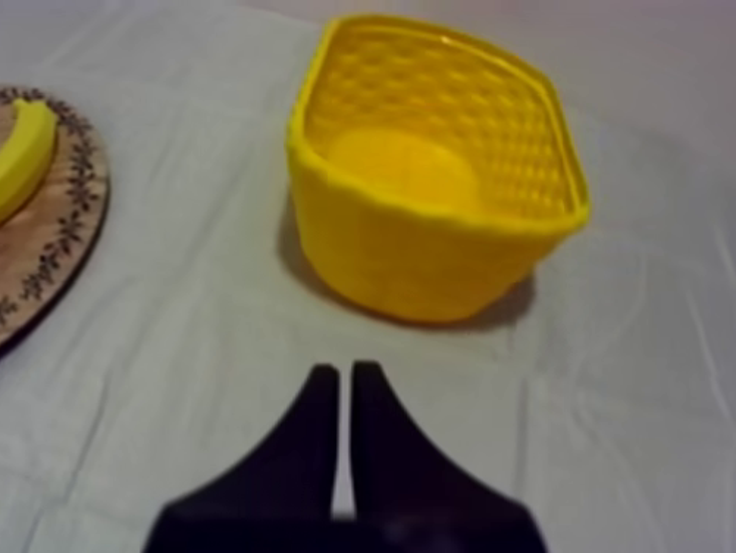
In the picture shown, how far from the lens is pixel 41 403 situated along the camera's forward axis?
276 millimetres

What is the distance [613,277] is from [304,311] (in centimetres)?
25.9

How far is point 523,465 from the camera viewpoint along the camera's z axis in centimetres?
32.2

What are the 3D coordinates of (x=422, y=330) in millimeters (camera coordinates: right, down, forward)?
(35, 35, 368)

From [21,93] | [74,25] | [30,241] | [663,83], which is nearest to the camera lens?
[30,241]

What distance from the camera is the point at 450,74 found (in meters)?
0.45

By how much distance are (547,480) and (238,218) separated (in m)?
0.27

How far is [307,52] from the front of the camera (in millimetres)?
551

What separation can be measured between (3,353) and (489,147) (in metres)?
0.39

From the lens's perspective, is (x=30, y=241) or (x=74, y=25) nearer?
(x=30, y=241)

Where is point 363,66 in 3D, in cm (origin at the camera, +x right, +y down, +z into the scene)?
(-0.3, -16.6, 43.2)

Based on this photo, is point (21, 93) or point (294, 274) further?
point (21, 93)

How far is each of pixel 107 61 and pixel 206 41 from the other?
0.10 metres

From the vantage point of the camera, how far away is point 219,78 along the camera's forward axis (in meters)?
0.49

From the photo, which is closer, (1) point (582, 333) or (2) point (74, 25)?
(1) point (582, 333)

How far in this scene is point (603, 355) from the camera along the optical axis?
1.278 ft

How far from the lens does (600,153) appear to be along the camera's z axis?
561 mm

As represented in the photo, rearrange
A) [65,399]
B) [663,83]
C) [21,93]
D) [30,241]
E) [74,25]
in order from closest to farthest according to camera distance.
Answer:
[65,399]
[30,241]
[21,93]
[74,25]
[663,83]

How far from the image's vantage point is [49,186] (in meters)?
0.36

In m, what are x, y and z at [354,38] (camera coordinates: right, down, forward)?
(-0.010, -0.181, 0.409)

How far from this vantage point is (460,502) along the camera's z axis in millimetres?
76

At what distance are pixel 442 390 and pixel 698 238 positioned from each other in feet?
1.16

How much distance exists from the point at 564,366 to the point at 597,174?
249 millimetres
